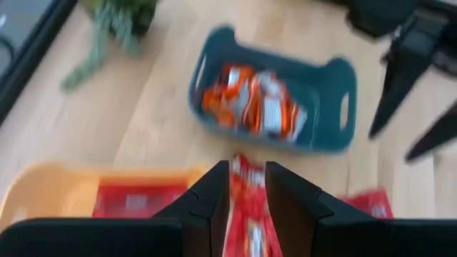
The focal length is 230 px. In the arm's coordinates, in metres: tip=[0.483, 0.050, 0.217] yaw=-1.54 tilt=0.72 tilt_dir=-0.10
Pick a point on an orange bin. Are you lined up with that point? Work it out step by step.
Orange bin: pixel (43, 187)
Spot straight below the gripper: (220, 201)
Gap right in the image: about -0.193 m
Gap up in the image: about 0.009 m
Image right, in the arm's axes = (cos(yaw), sin(yaw)) = (cos(-1.54), sin(-1.54)) = (0.031, -1.000)
Image up, in the arm's axes = (-sin(yaw), cos(yaw)) = (1.000, 0.031)
Move = gap right * image right + gap up * image up = -0.193 * (0.031, -1.000) + 0.009 * (1.000, 0.031) = (0.003, 0.193) m
New position = tip + move = (0.483, 0.050) + (0.003, 0.193) = (0.486, 0.243) m
Length of the move = sqrt(0.003^2 + 0.193^2) = 0.193 m
Lined up (within 0.02 m)? 0.193 >= 0.02, so no
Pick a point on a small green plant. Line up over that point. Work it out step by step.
Small green plant: pixel (122, 16)
Spot straight below the gripper: (220, 201)
Gap right in the image: about -0.140 m
Gap up in the image: about 0.228 m
Image right, in the arm's axes = (cos(yaw), sin(yaw)) = (cos(-1.54), sin(-1.54)) = (0.031, -1.000)
Image up, in the arm's axes = (-sin(yaw), cos(yaw)) = (1.000, 0.031)
Move = gap right * image right + gap up * image up = -0.140 * (0.031, -1.000) + 0.228 * (1.000, 0.031) = (0.224, 0.147) m
New position = tip + move = (0.483, 0.050) + (0.224, 0.147) = (0.707, 0.197) m
Length of the move = sqrt(0.224^2 + 0.147^2) = 0.268 m
Lined up before moving (within 0.02 m)? 0.268 >= 0.02, so no
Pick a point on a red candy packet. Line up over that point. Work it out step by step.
Red candy packet: pixel (245, 203)
Spot straight below the gripper: (220, 201)
Gap right in the image: about 0.032 m
Gap up in the image: about -0.003 m
Image right, in the arm's axes = (cos(yaw), sin(yaw)) = (cos(-1.54), sin(-1.54)) = (0.031, -1.000)
Image up, in the arm's axes = (-sin(yaw), cos(yaw)) = (1.000, 0.031)
Move = gap right * image right + gap up * image up = 0.032 * (0.031, -1.000) + (-0.003) * (1.000, 0.031) = (-0.002, -0.032) m
New position = tip + move = (0.483, 0.050) + (-0.002, -0.032) = (0.481, 0.018) m
Length of the move = sqrt((-0.002)^2 + (-0.032)^2) = 0.032 m
Lined up before moving (within 0.02 m)? 0.032 >= 0.02, so no
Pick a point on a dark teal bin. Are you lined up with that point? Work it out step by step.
Dark teal bin: pixel (335, 107)
Spot straight below the gripper: (220, 201)
Gap right in the image: about 0.160 m
Gap up in the image: about 0.127 m
Image right, in the arm's axes = (cos(yaw), sin(yaw)) = (cos(-1.54), sin(-1.54)) = (0.031, -1.000)
Image up, in the arm's axes = (-sin(yaw), cos(yaw)) = (1.000, 0.031)
Move = gap right * image right + gap up * image up = 0.160 * (0.031, -1.000) + 0.127 * (1.000, 0.031) = (0.132, -0.156) m
New position = tip + move = (0.483, 0.050) + (0.132, -0.156) = (0.615, -0.106) m
Length of the move = sqrt(0.132^2 + (-0.156)^2) = 0.204 m
Lined up (within 0.02 m)? 0.204 >= 0.02, so no
